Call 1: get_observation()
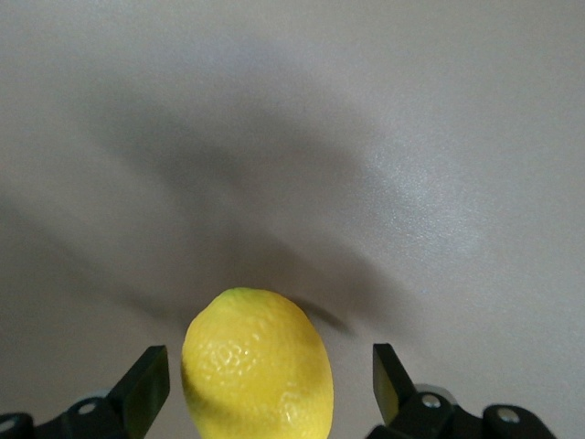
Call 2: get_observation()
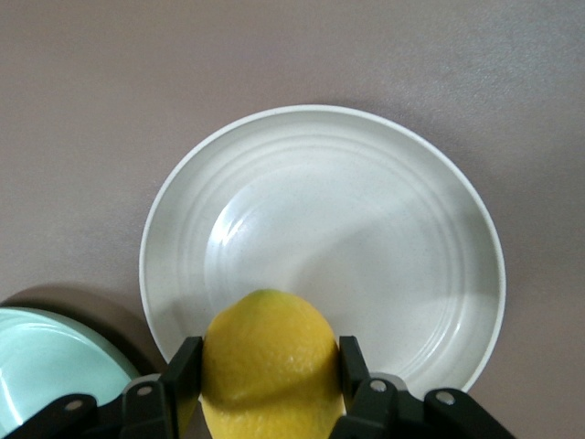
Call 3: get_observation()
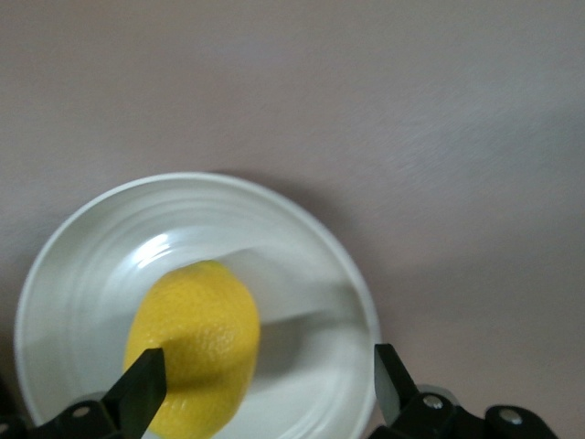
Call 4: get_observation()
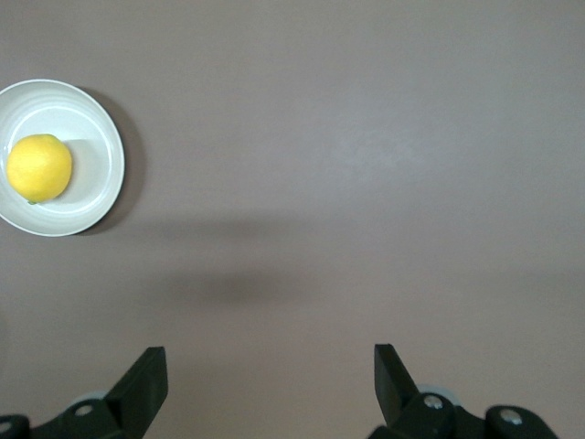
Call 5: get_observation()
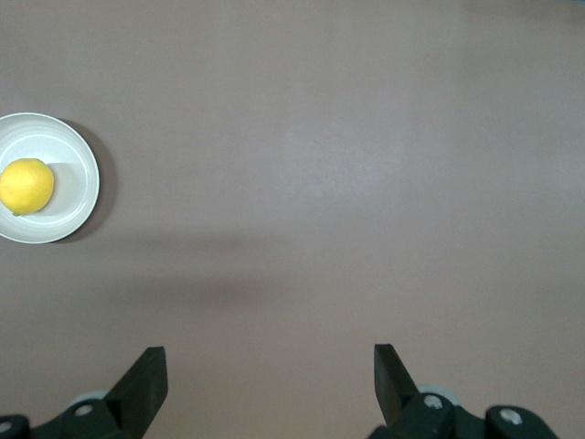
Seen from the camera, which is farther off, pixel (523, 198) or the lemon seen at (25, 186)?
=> pixel (523, 198)
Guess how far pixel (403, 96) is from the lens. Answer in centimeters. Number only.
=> 58
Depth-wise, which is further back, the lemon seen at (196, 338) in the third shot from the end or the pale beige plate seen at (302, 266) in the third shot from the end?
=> pale beige plate
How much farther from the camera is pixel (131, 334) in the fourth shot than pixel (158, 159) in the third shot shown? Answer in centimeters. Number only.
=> 28
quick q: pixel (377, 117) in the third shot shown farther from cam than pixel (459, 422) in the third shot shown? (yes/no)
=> yes
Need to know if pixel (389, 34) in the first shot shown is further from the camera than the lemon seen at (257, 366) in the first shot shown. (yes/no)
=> yes
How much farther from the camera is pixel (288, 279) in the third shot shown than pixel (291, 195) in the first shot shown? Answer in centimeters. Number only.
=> 3
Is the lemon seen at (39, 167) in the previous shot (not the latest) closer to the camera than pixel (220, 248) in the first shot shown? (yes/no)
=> no
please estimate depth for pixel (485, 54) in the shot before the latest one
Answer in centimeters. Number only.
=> 44
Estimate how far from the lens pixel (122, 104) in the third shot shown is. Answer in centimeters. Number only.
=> 20
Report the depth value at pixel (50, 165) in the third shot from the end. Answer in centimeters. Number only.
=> 21
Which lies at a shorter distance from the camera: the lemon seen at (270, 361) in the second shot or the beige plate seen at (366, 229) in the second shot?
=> lemon
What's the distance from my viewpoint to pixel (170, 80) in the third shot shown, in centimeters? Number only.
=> 20
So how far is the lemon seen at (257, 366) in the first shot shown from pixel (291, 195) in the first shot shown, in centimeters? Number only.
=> 8
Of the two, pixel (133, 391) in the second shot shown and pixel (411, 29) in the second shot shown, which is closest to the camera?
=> pixel (133, 391) in the second shot shown
